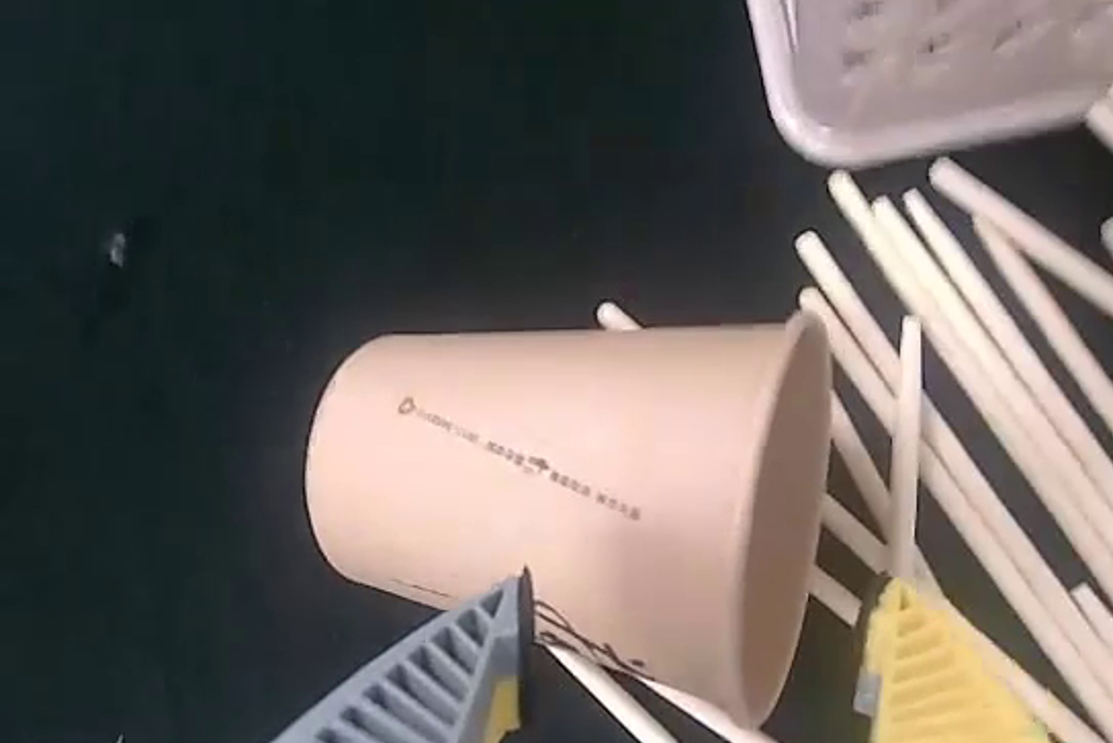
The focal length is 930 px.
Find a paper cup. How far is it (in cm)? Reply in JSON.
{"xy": [563, 502], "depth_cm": 14.5}
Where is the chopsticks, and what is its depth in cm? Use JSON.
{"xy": [1064, 459], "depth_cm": 20.0}
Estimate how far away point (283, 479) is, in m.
0.22
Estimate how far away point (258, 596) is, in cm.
21.8
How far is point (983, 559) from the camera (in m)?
0.20
